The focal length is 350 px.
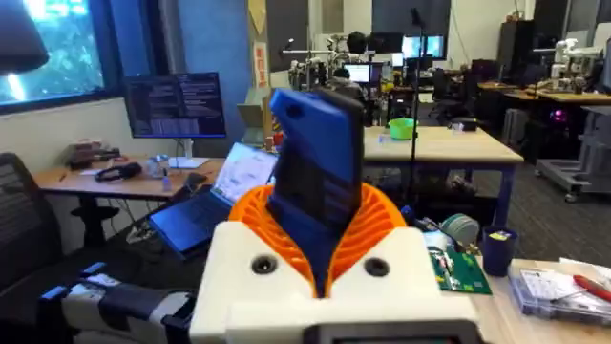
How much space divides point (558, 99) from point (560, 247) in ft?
8.25

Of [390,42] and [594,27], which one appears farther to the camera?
[390,42]

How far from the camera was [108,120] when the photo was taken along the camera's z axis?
259.9 centimetres

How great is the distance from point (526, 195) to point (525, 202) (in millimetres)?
196

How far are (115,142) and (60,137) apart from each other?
451 millimetres

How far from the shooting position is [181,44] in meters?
2.92

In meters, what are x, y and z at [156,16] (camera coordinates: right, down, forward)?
(-1.318, -1.290, 2.991)

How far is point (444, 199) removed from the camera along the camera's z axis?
95.58 inches

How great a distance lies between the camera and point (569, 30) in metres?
5.34

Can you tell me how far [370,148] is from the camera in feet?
7.76

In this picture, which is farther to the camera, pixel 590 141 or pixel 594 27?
pixel 594 27

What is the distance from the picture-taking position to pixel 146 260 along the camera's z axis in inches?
95.19

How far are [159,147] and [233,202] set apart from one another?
224.3cm

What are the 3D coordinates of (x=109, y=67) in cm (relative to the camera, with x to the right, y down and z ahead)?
(-155.7, -77.5, 270.9)

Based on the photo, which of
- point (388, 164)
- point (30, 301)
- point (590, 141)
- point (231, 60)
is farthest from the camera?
point (590, 141)

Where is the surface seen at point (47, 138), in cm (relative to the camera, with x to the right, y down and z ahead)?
(-160.1, -17.7, 212.7)

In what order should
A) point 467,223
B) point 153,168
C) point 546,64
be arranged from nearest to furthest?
point 467,223 → point 153,168 → point 546,64

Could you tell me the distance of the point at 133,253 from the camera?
1819 millimetres

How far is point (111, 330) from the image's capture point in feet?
1.56

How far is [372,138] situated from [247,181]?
65.61 inches

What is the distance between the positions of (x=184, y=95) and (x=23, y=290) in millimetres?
1170

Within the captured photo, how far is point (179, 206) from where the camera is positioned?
1218 millimetres
